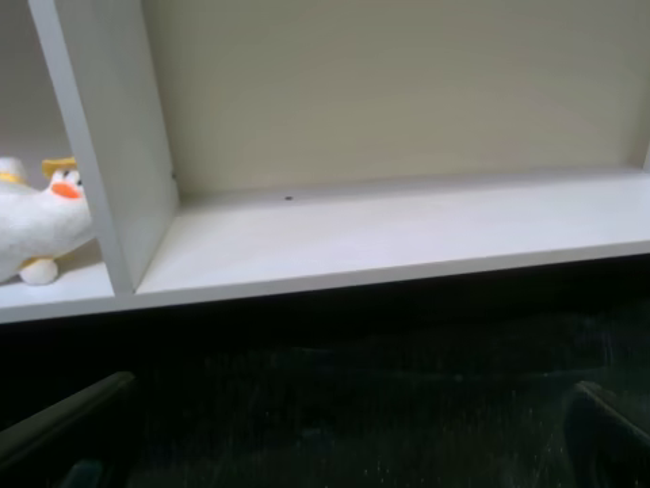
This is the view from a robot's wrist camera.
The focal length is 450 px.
Find the left/right offset of the white duck plush relative to the tips of the gripper. Round it. 23 cm left, more or less.
how far do I still have to push forward to be even with the white duck plush
Round it. Looks like 18 cm.
